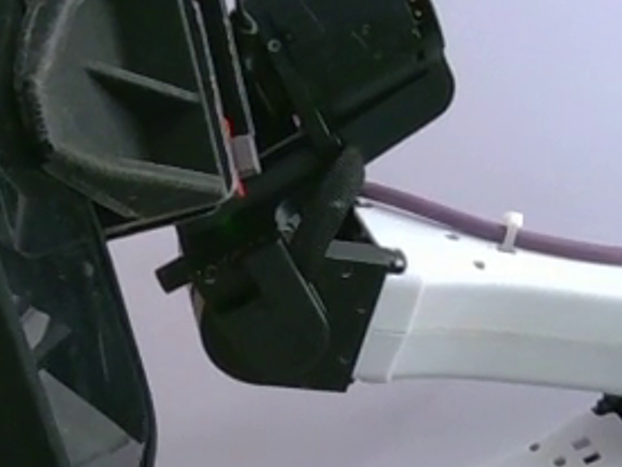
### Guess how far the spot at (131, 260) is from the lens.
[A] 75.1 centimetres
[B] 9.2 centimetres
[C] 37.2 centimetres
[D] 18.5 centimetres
A

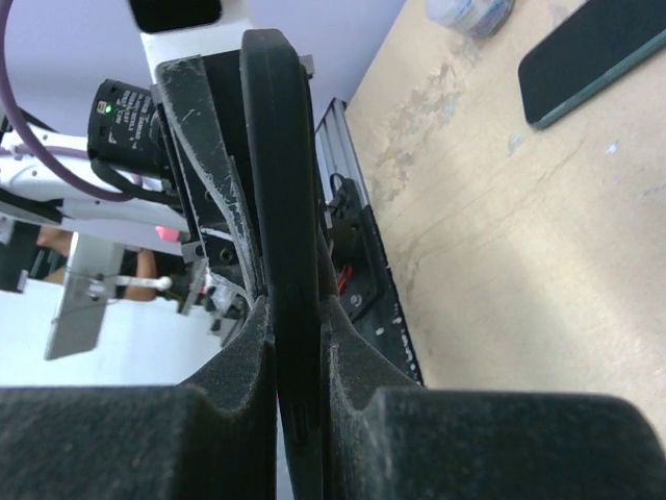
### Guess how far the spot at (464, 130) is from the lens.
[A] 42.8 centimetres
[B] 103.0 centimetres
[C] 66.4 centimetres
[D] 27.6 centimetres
A

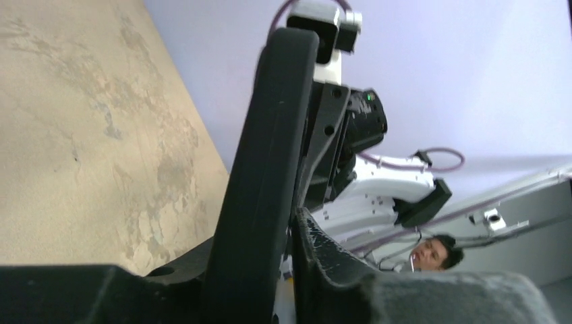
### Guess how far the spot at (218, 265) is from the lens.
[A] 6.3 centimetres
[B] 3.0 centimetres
A

